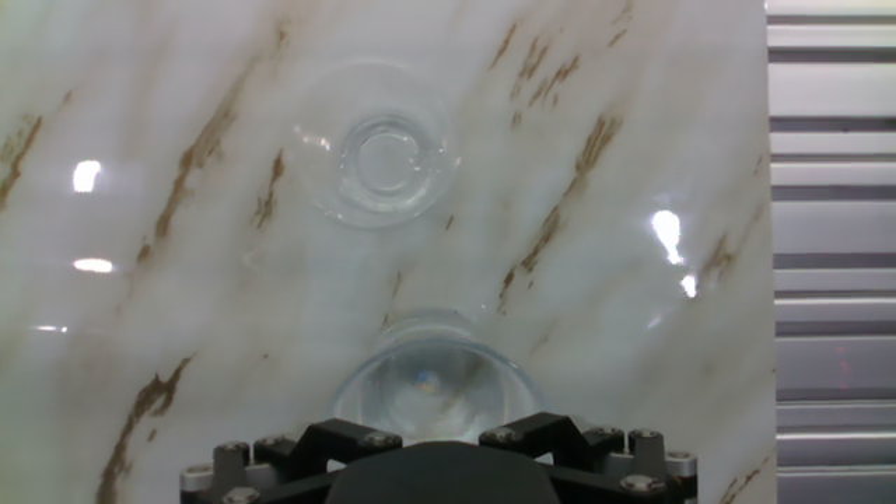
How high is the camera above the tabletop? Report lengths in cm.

36.0

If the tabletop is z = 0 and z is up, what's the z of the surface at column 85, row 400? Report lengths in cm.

0.0

